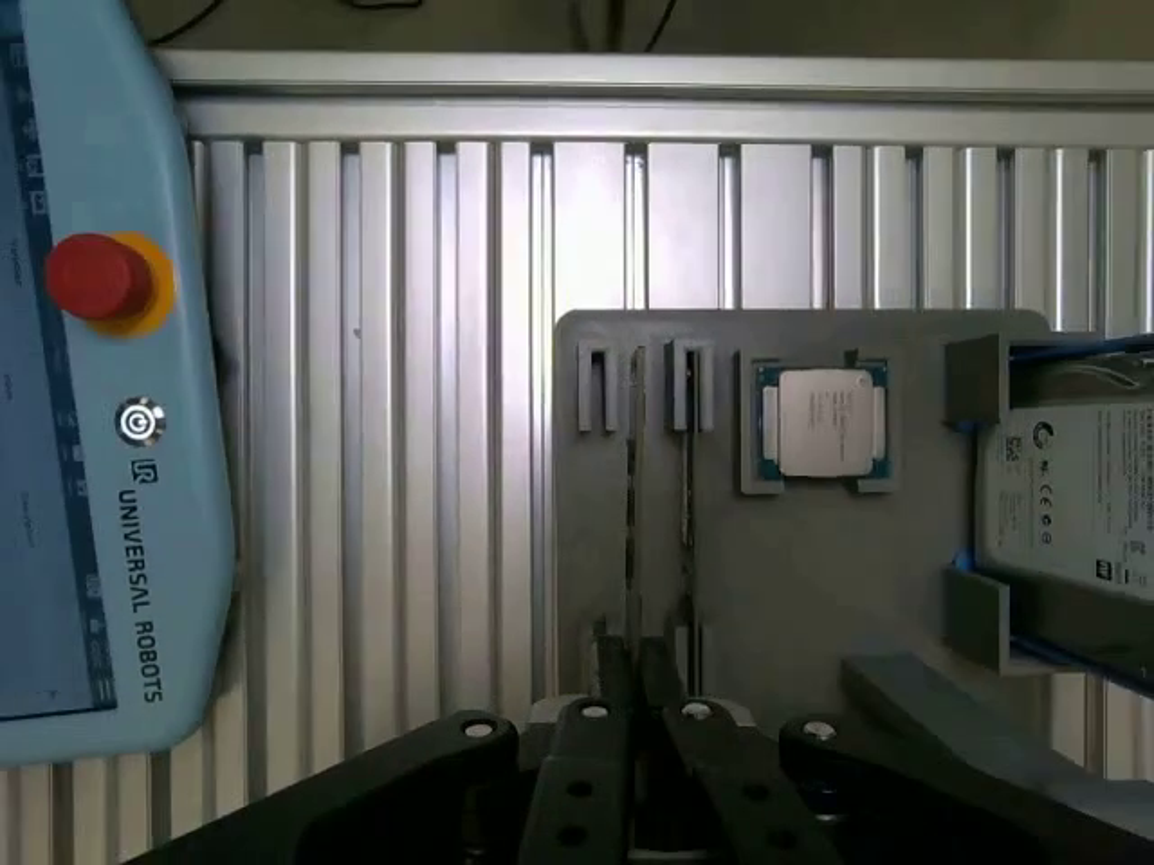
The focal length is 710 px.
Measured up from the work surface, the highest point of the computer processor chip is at 2.1 cm.
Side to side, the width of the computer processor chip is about 4.9 cm.
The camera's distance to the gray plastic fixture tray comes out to 29.2 cm.
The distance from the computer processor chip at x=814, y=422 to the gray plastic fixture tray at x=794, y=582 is 6.7 cm.
